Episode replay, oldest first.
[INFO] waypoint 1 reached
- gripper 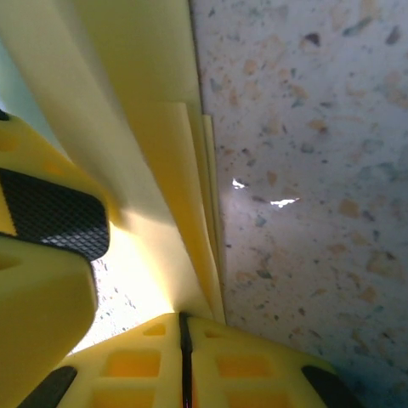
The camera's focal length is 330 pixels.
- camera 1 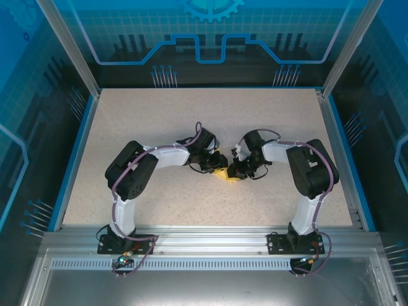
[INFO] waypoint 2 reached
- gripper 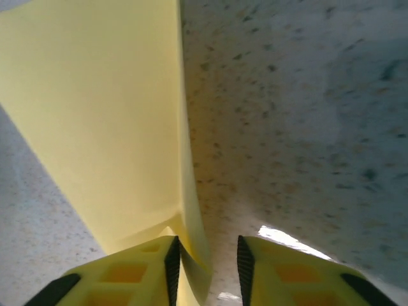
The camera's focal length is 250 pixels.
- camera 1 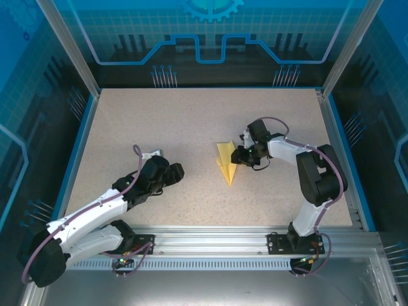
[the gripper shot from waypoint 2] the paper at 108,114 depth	14 centimeters
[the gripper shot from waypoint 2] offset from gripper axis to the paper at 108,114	5 centimeters to the left, 3 centimeters up
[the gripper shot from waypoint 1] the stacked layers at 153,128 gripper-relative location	1 centimeter to the left, 6 centimeters up, 0 centimeters forward
